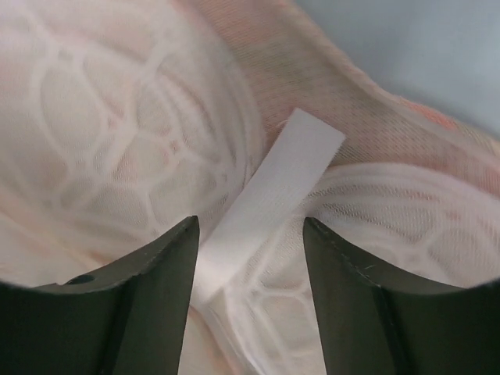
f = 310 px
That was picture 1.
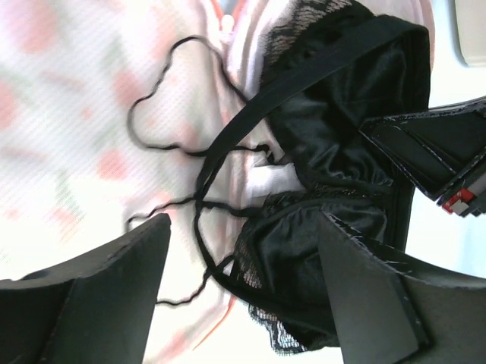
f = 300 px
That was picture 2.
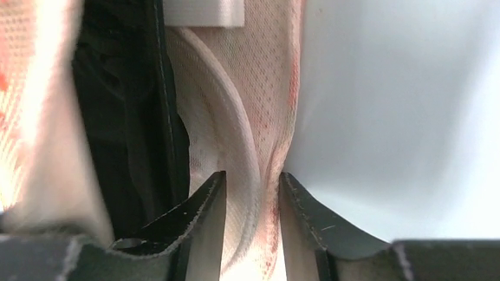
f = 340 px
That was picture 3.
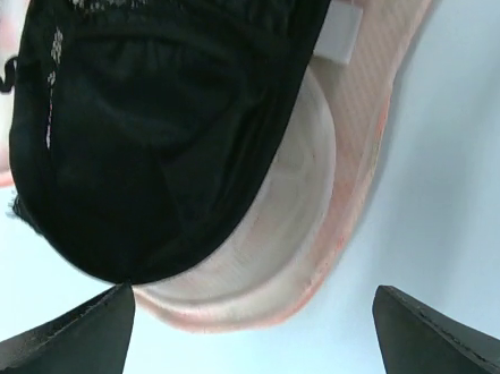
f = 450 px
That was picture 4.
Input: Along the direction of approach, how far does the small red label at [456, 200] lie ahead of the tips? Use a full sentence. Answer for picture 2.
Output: Looking down the gripper's axis, the fingertips are behind the small red label at [456, 200] by 3.1 cm.
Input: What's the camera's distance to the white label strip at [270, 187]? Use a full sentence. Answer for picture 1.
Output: Along the camera's viewing axis, the white label strip at [270, 187] is 13.6 cm out.
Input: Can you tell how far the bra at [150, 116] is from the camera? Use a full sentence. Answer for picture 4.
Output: The z-distance from the camera to the bra at [150, 116] is 21.9 cm.
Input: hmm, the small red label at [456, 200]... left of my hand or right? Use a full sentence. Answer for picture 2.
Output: With respect to the fingers, the small red label at [456, 200] is located on the right.
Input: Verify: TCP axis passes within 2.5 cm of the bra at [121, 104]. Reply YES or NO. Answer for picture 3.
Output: NO
